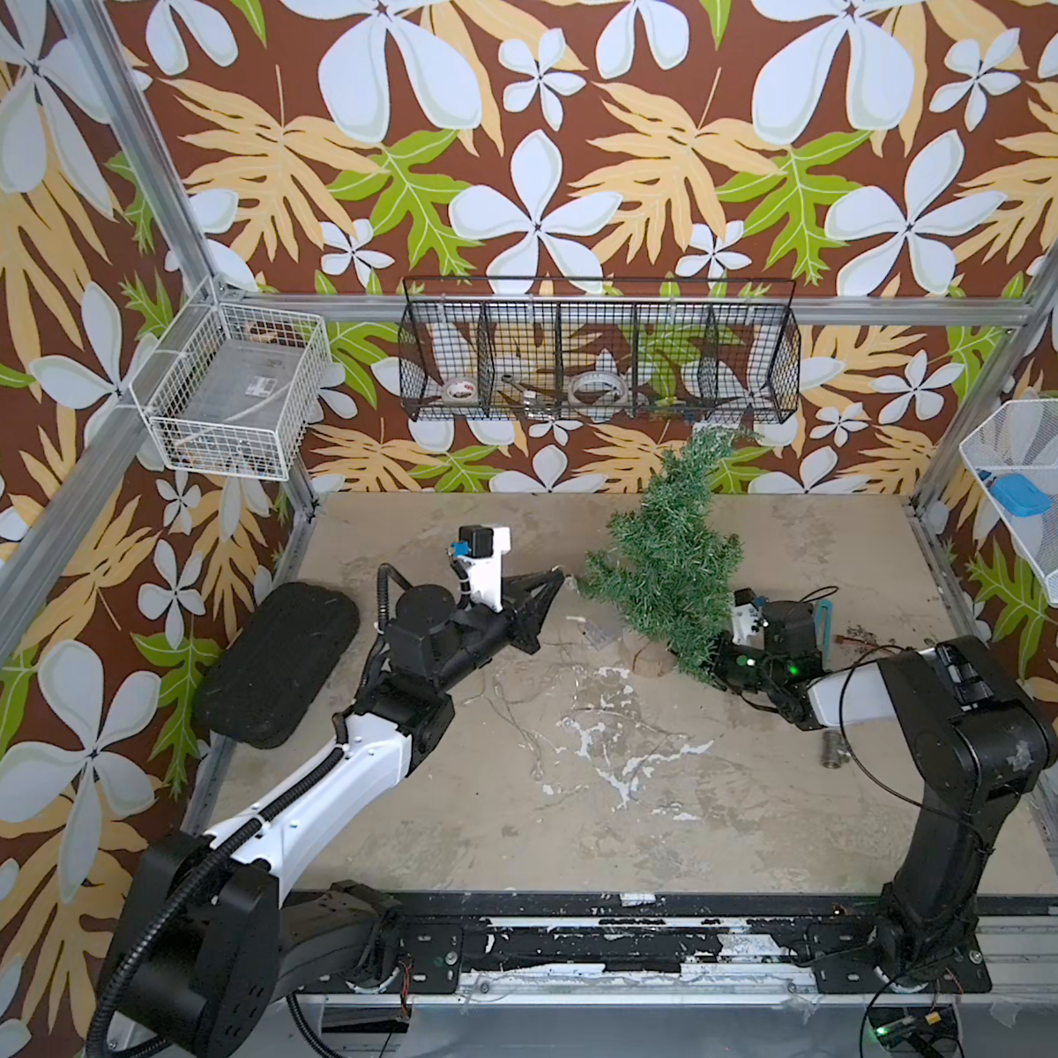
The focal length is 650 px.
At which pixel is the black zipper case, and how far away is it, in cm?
(277, 627), 97.8 cm
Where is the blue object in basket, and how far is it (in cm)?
(1012, 489), 87.9 cm
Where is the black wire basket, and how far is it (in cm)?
(515, 350), 101.8 cm
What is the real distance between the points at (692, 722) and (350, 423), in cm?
77.1
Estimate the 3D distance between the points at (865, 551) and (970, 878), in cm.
66.0
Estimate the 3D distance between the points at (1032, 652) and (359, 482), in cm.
118.6
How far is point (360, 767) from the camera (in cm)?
54.0
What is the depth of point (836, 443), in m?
1.184
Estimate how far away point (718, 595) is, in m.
0.785
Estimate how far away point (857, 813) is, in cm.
86.9
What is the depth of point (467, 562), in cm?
68.0
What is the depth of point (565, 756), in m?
0.917
